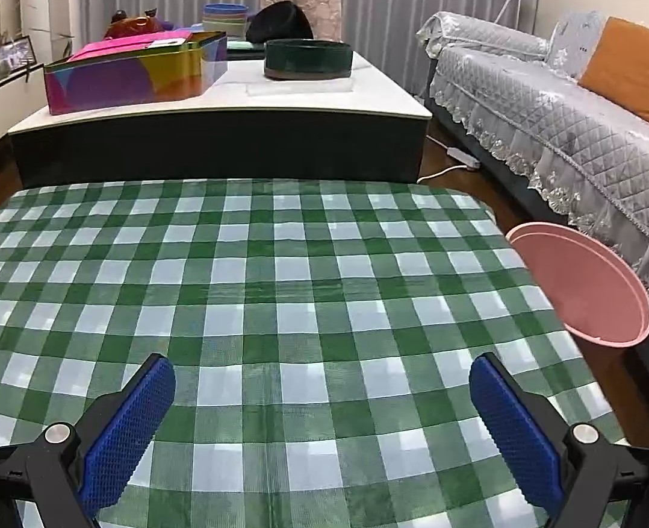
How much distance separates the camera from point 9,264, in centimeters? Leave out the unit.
30.2

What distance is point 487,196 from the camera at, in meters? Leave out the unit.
1.162

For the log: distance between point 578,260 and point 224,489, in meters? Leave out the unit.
0.585

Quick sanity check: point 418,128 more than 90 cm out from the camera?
No.

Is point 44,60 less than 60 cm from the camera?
No.

